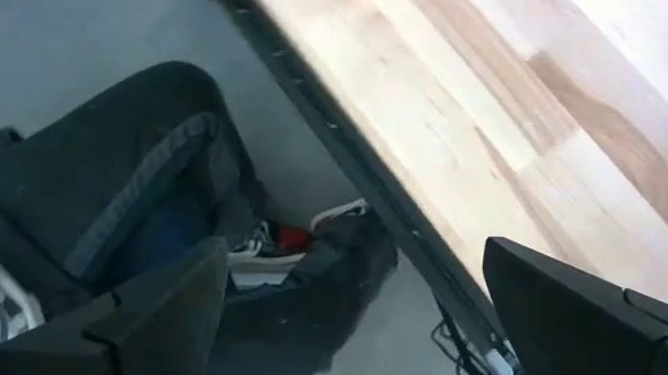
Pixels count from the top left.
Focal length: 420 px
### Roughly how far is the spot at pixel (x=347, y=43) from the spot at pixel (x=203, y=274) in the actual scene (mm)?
Around 210 millimeters.

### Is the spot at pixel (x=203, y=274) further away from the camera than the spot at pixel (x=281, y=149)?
Nope.

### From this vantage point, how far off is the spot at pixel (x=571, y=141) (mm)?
Around 247 millimeters.

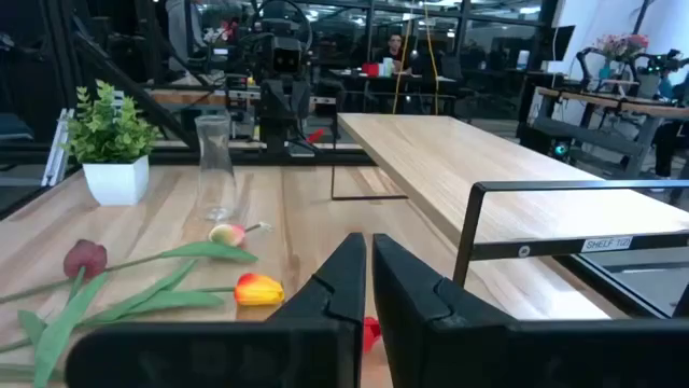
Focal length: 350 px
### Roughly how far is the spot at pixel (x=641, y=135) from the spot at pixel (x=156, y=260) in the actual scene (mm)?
Around 3410 millimeters.

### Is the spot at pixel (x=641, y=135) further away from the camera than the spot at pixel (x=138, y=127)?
Yep.

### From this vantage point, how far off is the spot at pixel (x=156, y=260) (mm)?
Around 404 millimeters.

